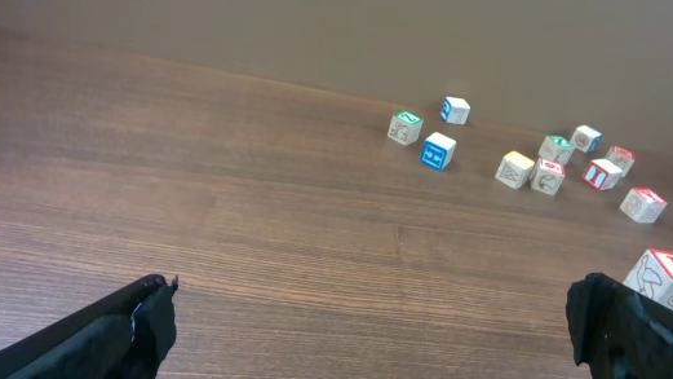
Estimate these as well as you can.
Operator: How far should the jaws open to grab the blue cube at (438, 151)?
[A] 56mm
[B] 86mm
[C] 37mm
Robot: C
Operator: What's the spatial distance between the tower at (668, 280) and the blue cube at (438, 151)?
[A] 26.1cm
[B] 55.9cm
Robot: A
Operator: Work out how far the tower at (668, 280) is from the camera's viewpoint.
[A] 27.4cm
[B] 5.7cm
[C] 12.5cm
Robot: A
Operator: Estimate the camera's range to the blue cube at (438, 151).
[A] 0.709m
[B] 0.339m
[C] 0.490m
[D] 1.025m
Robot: C
